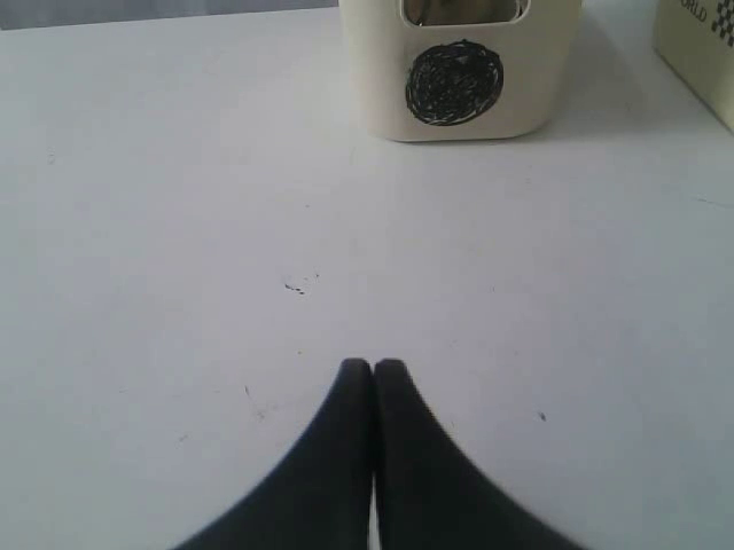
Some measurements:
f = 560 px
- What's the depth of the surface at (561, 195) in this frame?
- about 0.36 metres
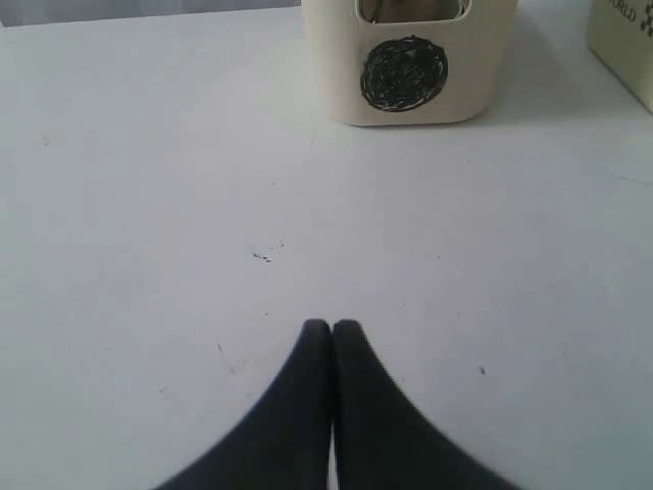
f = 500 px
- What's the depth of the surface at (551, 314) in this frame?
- about 0.26 metres
